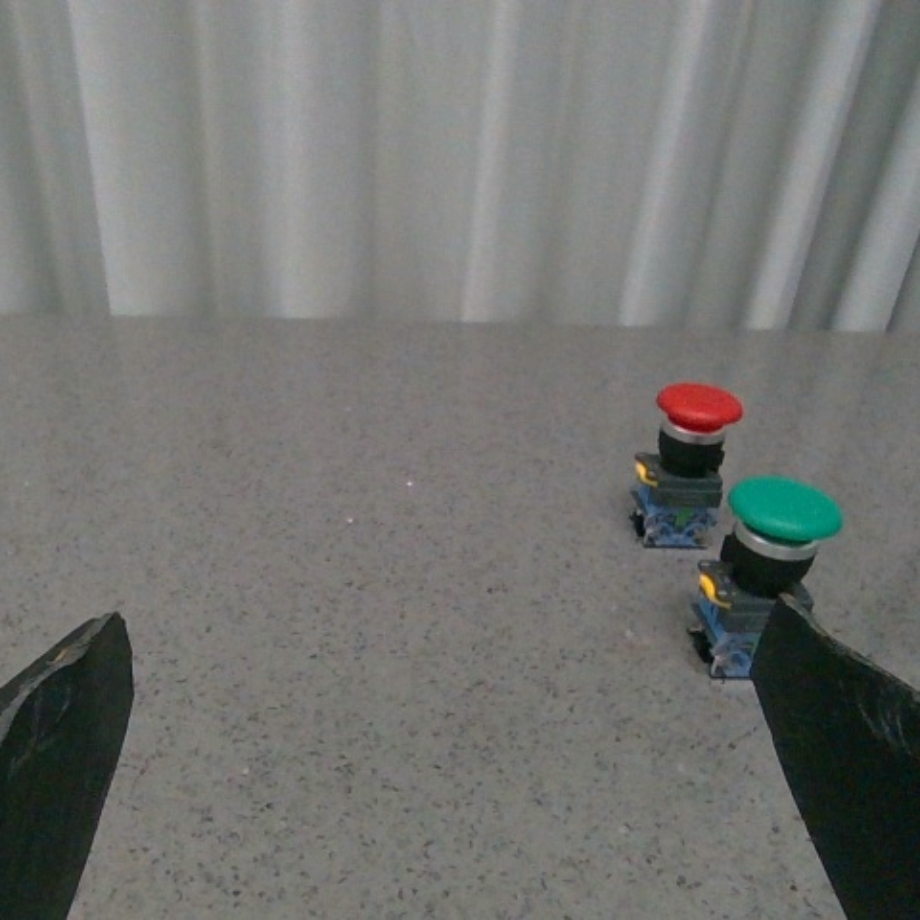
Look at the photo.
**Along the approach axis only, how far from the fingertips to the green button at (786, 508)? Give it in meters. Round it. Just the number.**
0.16

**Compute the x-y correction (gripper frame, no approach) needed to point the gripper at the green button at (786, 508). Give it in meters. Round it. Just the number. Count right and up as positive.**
(0.15, -0.08)

